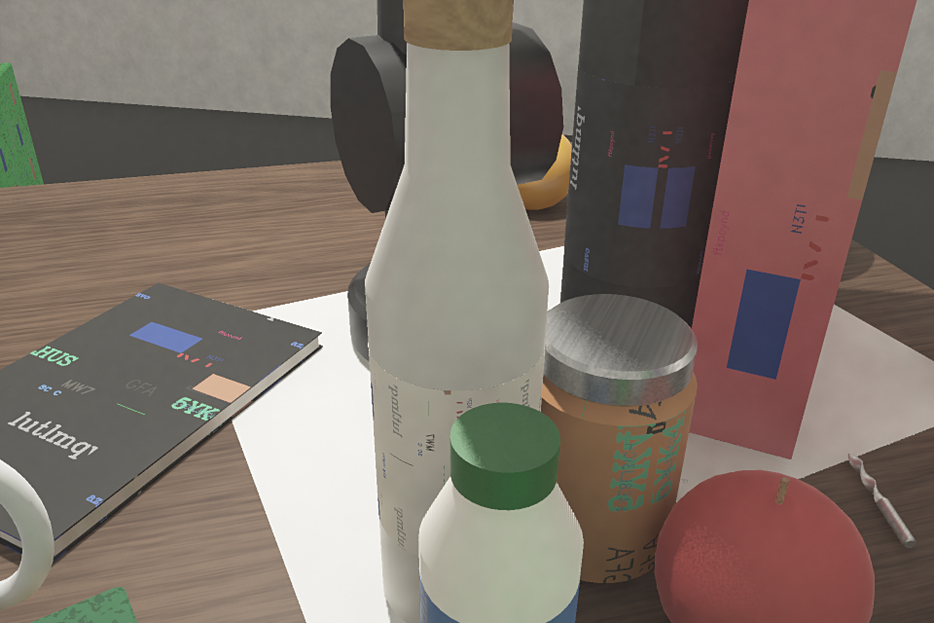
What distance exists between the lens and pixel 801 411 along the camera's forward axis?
383 mm

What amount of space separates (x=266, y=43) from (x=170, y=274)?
3471 mm

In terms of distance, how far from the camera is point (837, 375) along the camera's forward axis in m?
0.463

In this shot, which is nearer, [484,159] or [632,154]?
[484,159]

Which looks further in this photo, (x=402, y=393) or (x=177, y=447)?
(x=177, y=447)

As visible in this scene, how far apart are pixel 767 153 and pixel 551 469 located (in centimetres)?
19.2

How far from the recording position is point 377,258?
0.252 m

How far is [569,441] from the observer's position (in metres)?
0.294

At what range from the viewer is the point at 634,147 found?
1.406 ft

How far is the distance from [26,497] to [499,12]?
217 millimetres

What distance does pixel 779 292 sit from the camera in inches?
14.21

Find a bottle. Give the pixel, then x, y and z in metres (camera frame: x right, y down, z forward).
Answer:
[501, 526], at (0.009, 0.057, 0.215)

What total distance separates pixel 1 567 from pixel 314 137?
3.410 meters

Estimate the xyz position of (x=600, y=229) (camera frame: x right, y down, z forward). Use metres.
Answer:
(0.076, -0.047, 0.461)

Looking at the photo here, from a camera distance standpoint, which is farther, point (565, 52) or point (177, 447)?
point (565, 52)

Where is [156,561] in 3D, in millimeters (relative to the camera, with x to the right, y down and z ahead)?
(-130, 105, 339)

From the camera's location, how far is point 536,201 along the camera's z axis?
2.102ft

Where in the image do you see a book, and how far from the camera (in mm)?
[133, 400], 418 mm

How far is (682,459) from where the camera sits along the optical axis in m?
0.312
